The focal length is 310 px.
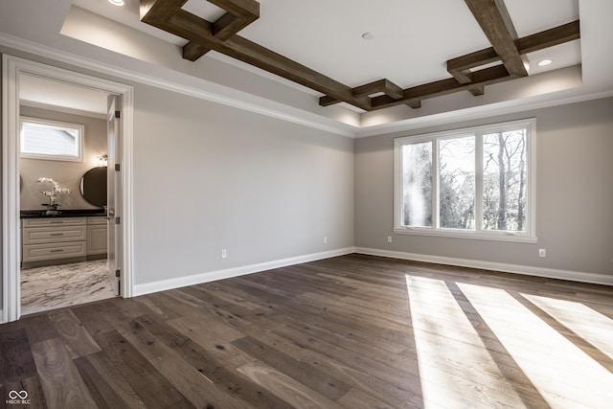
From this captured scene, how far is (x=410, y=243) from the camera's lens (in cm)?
579

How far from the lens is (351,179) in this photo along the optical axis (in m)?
6.57

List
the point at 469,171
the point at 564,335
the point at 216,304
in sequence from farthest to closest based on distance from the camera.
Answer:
the point at 469,171 → the point at 216,304 → the point at 564,335

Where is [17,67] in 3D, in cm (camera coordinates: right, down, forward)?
(-262, -124, 278)

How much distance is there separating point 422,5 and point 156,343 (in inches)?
143

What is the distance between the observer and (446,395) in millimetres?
1710

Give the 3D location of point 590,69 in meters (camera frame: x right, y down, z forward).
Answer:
(3.15, -1.50, 3.40)

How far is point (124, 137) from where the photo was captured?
341cm

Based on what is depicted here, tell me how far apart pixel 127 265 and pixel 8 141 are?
1.57 metres

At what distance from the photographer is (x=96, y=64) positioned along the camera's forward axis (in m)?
3.17

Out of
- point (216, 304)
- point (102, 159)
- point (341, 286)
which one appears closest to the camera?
point (216, 304)

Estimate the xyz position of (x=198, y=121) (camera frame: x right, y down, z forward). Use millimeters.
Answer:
(-1422, -1100, 4047)

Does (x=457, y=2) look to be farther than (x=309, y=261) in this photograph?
No

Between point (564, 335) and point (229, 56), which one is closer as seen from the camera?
point (564, 335)

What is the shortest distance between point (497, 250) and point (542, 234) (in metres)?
0.64

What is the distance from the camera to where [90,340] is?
7.87 ft

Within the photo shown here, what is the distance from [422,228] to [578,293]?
7.80ft

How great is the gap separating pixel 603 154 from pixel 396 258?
3344mm

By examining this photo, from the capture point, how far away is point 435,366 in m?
2.01

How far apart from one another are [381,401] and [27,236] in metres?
5.93

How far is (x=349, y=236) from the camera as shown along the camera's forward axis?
21.4 ft

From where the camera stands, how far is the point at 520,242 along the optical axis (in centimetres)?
463

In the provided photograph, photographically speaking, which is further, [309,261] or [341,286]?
[309,261]
